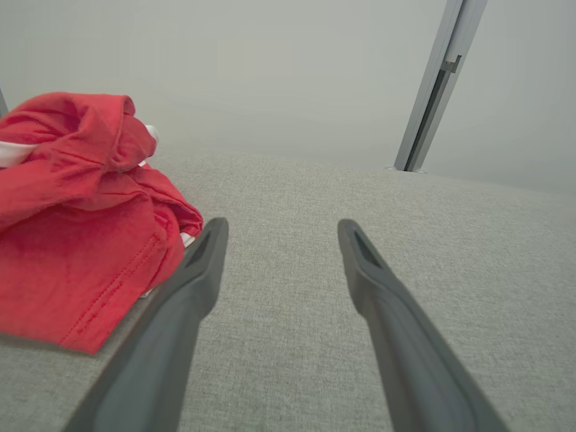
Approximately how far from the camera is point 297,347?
18.6 centimetres

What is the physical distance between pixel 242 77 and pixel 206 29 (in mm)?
113

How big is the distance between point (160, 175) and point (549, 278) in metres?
0.337

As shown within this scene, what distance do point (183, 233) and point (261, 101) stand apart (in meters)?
0.512

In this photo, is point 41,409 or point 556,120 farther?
point 556,120

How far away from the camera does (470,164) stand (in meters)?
0.721

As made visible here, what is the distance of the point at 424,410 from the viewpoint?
5.2 centimetres

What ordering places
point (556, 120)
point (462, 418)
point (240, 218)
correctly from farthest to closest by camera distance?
1. point (556, 120)
2. point (240, 218)
3. point (462, 418)

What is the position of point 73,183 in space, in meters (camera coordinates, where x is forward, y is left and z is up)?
(0.137, 0.101, 0.015)

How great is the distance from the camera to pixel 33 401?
15.3 cm

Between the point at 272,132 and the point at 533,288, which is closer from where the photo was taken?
the point at 533,288

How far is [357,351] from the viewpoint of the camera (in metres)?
0.187

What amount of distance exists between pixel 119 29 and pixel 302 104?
1.360ft

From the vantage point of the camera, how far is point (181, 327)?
7.3 centimetres

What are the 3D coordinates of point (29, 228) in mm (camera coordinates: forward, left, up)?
(162, 144, -7)

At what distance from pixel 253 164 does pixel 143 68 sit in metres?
0.452

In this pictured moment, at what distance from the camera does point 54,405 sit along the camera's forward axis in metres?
0.153

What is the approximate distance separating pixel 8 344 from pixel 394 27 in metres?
0.704

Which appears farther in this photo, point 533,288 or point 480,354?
point 533,288

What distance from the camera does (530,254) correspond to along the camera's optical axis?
10.82 inches

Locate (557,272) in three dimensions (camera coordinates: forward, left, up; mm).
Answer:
(256, -243, -51)

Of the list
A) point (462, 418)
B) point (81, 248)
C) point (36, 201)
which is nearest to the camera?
point (462, 418)

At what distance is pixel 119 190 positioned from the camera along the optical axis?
0.174 metres
